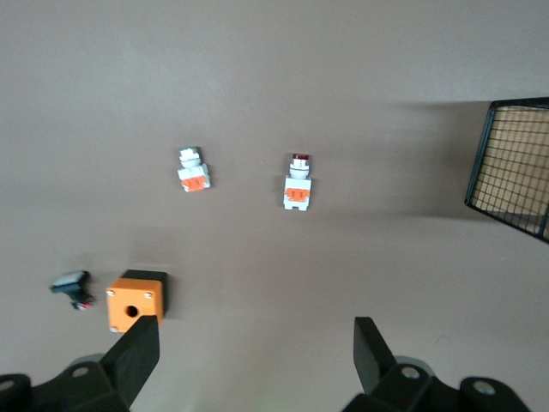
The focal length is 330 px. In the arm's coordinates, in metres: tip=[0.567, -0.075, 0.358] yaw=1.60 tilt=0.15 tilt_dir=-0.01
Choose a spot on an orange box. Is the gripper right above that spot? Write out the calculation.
Orange box: at (135, 300)
Spot straight below the gripper: (271, 193)
Offset right in the image ≈ -0.211 m
Offset up in the image ≈ -0.152 m
Image right, in the arm's axes = (cos(yaw), sin(yaw)) = (cos(1.60), sin(1.60)) = (-0.029, 1.000)
Image up, in the arm's axes = (-sin(yaw), cos(yaw)) = (-1.000, -0.029)
Move = offset right × image right + offset up × image up = -0.211 × (-0.029, 1.000) + (-0.152) × (-1.000, -0.029) = (0.158, -0.207) m
Target = tip + move = (0.567, -0.075) + (0.158, -0.207) = (0.725, -0.282) m
Length of the move = √(0.158² + (-0.207)²) = 0.260 m
Lined up (within 0.02 m)? 0.260 ≥ 0.02, so no
